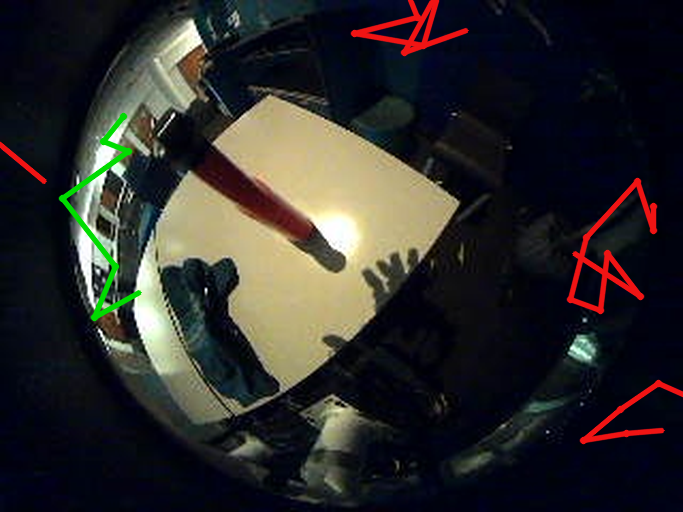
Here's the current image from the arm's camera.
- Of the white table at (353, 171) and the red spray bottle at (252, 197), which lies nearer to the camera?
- I'd say the red spray bottle.
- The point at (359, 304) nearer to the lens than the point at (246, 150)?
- Yes.
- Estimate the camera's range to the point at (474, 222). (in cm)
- Around 111 centimeters.
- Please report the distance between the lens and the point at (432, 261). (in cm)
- Somewhere near 105 centimeters.
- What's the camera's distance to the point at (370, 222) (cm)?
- It's roughly 30 centimeters from the lens.
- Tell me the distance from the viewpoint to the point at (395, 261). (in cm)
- Depth: 27 centimeters.
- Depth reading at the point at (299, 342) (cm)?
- I'd estimate 23 centimeters.
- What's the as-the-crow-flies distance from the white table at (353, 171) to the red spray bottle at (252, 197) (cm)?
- 23 centimeters
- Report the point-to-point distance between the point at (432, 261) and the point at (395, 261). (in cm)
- Around 93 centimeters, point to point.
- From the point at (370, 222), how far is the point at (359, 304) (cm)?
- The distance is about 14 centimeters.
